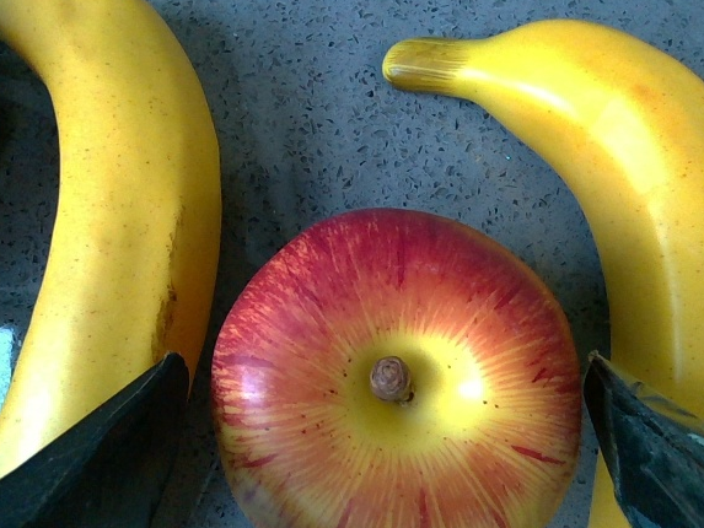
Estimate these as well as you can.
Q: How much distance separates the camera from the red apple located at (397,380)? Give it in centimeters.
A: Roughly 8.0 centimeters.
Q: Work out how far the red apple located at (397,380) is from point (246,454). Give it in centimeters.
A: Roughly 2.8 centimeters.
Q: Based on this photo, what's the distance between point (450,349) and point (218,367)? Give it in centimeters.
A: Roughly 4.1 centimeters.
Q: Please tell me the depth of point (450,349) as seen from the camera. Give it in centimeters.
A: Roughly 8.2 centimeters.
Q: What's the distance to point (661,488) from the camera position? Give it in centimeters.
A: Roughly 7.8 centimeters.
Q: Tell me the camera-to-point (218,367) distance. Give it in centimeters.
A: Roughly 8.8 centimeters.
